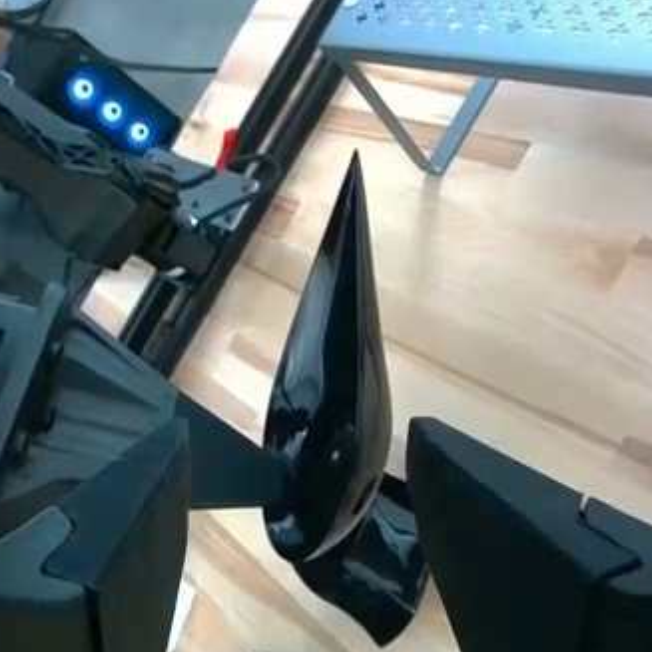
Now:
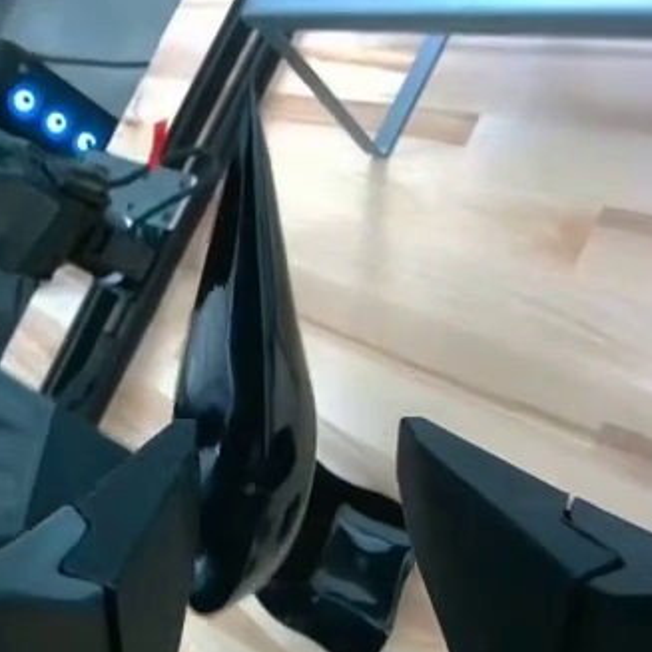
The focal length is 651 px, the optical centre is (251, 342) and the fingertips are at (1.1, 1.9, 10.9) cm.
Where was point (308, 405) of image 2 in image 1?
[387, 402]
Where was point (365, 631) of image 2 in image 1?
[394, 608]
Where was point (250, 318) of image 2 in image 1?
[345, 326]
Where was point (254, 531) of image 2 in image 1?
[339, 503]
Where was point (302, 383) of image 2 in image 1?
[383, 384]
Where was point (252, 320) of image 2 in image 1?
[347, 328]
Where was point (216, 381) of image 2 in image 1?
[308, 378]
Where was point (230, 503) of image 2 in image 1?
[314, 479]
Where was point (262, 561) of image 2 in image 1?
[338, 529]
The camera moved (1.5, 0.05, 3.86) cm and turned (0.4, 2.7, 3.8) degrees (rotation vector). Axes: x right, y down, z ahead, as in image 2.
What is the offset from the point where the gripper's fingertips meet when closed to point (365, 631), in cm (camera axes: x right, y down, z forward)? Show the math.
In image 1: (394, 608)
Lens distortion: small
With the camera's turn undone = (394, 608) rotated by (-0.4, -2.7, -3.8) degrees = (380, 602)
Disparity in y = 602 - 631 = -29 px
Pixels from centre = 602 - 342 = 260 px
Depth = (focal length * move down - pixels from centre * move ahead) / disparity = (651 * 0.05 - 260 * 3.86) / (-29) = (32.55 - 1003.6) / (-29) = -971.05 / (-29) = 33.5 cm
Right of the camera = (x - centre x) * depth / focal length = (365 - 251) * 33.5 / 651 = 5.9 cm
Down from the camera = (y - centre y) * depth / focal length = (631 - 342) * 33.5 / 651 = 14.9 cm
Offset = (right, down, depth) - fingertips = (5.9, 14.9, 33.5) - (1.1, 1.9, 10.9) = (4.8, 13.0, 22.6) cm
Would the fingertips close on that exact spot? no
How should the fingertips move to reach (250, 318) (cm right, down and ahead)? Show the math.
In image 1: (345, 326)
Lens distortion: small
With the camera's turn undone = (345, 326) rotated by (-0.4, -2.7, -3.8) degrees = (313, 325)
Disparity in x = 313 - 250 = 63 px
Pixels from centre = 313 - 251 = 62 px
Depth = (focal length * move right - pixels from centre * move ahead) / disparity = (651 * 1.5 - 62 * 3.86) / 63 = (976.5 - 239.32) / 63 = 737.18 / 63 = 11.7 cm
Right of the camera = (x - centre x) * depth / focal length = (250 - 251) * 11.7 / 651 = 0.0 cm
Down from the camera = (y - centre y) * depth / focal length = (318 - 342) * 11.7 / 651 = -0.4 cm
Offset = (right, down, depth) - fingertips = (0.0, -0.4, 11.7) - (1.1, 1.9, 10.9) = (-1.1, -2.3, 0.8) cm
Would the fingertips close on that exact spot? no
